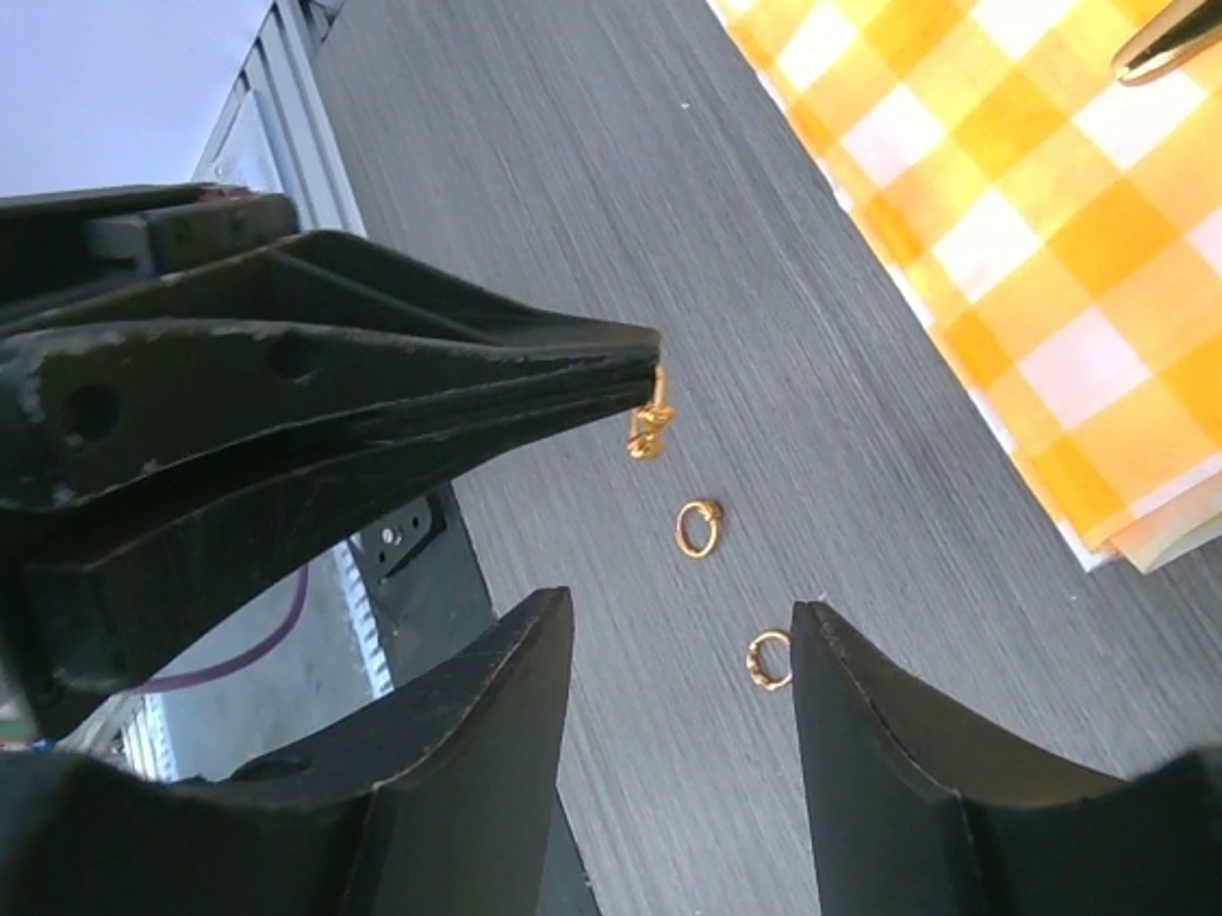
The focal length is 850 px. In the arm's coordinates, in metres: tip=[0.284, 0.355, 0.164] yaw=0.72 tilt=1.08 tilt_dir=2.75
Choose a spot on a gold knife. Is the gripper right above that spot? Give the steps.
Gold knife: at (1147, 61)
Where the gripper would land: (986, 585)
Gap right in the picture: about 0.050 m
Gap up in the picture: about 0.142 m
Picture right, in the arm's axes = (cos(yaw), sin(yaw)) = (cos(0.72), sin(0.72)) = (0.752, 0.659)
Picture up, in the arm's axes = (-sin(yaw), cos(yaw)) = (-0.659, 0.752)
Move = gap right * picture right + gap up * picture up = 0.050 * (0.752, 0.659) + 0.142 * (-0.659, 0.752) = (-0.056, 0.140) m
Goal = tip + move = (0.284, 0.355) + (-0.056, 0.140) = (0.228, 0.495) m
Distance to move = sqrt((-0.056)^2 + 0.140^2) = 0.151 m
Lined up (within 0.02 m)? 0.151 >= 0.02, so no
